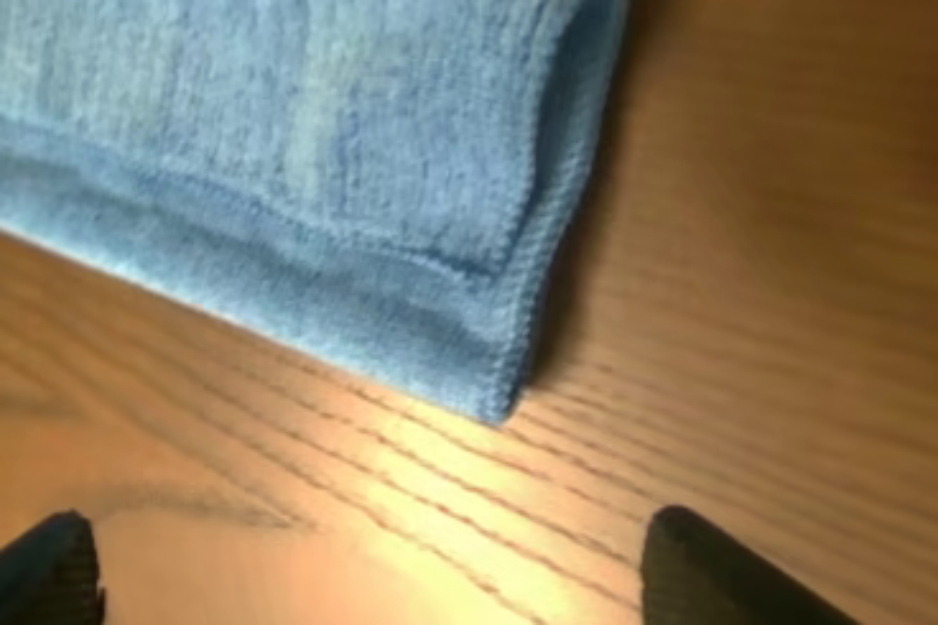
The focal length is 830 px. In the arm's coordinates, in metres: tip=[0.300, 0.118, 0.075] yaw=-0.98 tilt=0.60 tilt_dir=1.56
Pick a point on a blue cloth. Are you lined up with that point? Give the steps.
Blue cloth: at (210, 44)
Going straight down, the gripper lands at: (570, 404)
Offset right in the picture ≈ -0.083 m
Offset up in the picture ≈ 0.077 m
Picture right, in the arm's axes = (cos(yaw), sin(yaw)) = (cos(-0.98), sin(-0.98)) = (0.557, -0.830)
Picture up, in the arm's axes = (-sin(yaw), cos(yaw)) = (0.830, 0.557)
Move = offset right × picture right + offset up × picture up = -0.083 × (0.557, -0.830) + 0.077 × (0.830, 0.557) = (0.018, 0.112) m
Target = tip + move = (0.300, 0.118) + (0.018, 0.112) = (0.318, 0.230) m
Distance to move = √(0.018² + 0.112²) = 0.113 m
Lined up (within 0.02 m)? 0.113 ≥ 0.02, so no
